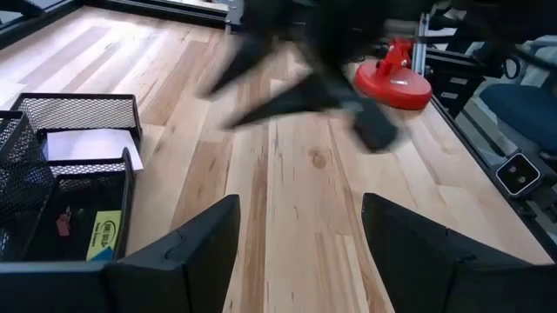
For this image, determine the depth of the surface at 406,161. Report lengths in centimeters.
39.3 centimetres

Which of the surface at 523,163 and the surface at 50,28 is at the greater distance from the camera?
The surface at 50,28

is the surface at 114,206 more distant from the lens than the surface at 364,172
No

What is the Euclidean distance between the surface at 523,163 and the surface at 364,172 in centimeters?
19.9 centimetres

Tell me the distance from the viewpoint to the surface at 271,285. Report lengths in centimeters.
23.5 centimetres

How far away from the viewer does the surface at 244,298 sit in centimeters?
22.3 centimetres

